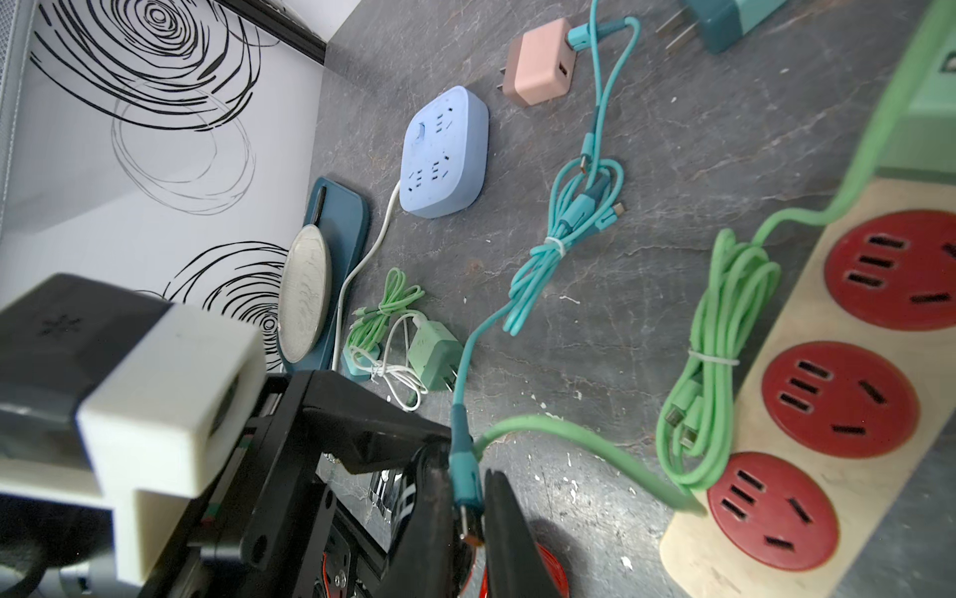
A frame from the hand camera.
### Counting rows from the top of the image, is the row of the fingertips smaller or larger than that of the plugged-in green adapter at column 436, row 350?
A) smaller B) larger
B) larger

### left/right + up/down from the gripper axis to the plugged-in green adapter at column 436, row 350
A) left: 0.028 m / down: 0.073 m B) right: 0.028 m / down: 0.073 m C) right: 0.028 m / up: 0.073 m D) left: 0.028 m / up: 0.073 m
A) left: 0.028 m / down: 0.073 m

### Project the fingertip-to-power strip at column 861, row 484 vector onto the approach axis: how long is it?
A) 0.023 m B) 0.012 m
B) 0.012 m

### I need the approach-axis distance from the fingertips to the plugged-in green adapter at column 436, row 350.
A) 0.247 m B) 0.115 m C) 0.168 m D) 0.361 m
C) 0.168 m

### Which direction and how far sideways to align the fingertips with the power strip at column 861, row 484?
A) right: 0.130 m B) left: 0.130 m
A) right: 0.130 m

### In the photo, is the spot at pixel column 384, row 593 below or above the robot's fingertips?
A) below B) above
A) below

